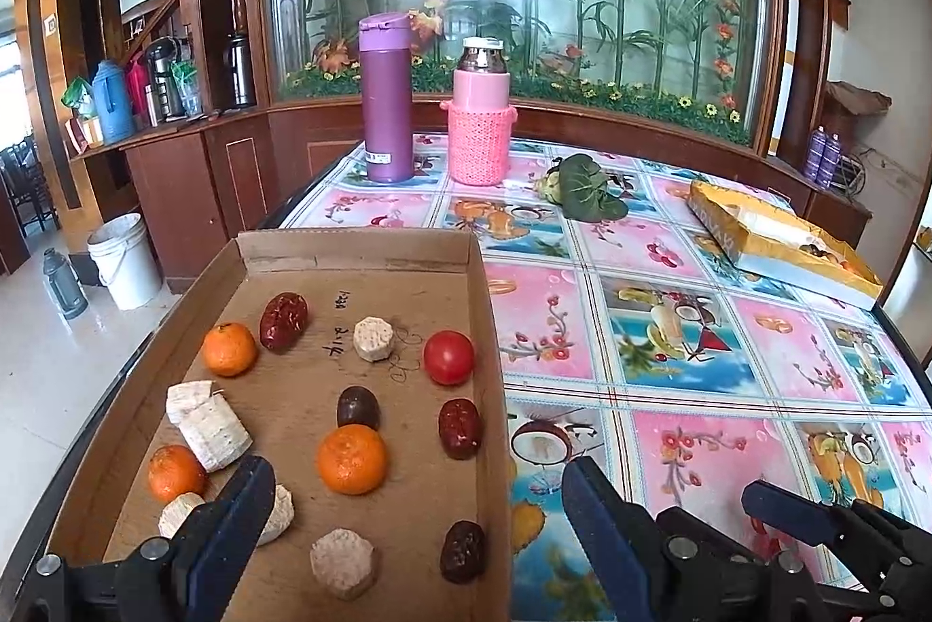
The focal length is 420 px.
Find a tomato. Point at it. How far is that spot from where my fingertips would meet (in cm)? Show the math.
Where the fingertips would meet: pixel (418, 454), depth ≈ 13.1 cm
Tomato: pixel (449, 357), depth ≈ 23.4 cm
Forward = object depth - fingertip depth = 23.4 - 13.1 = 10.3 cm
Right of the fingertips ≈ 1.7 cm
Down from the fingertips ≈ -2.8 cm
Total distance = √(forward² + right² + down²) = √(10.3² + 1.7² + (-2.8)²) = 10.8 cm
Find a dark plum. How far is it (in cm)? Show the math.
Pixel: (359, 406)
Edge pixels: (337, 404), (380, 409)
Span in the image = √((380 - 337)² + (409 - 404)²) = 43 px
Physical span ≈ 2.2 cm
Distance from the camera = focal length × physical span / span in the image = 420 × 2.2 / 43 = 21.5 cm
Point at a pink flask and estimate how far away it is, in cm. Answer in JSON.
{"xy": [481, 113], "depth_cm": 42.5}
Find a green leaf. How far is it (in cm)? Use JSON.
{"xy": [588, 194], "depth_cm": 42.0}
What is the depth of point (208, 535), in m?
0.07
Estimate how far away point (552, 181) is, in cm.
43.8
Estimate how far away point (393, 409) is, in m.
0.23
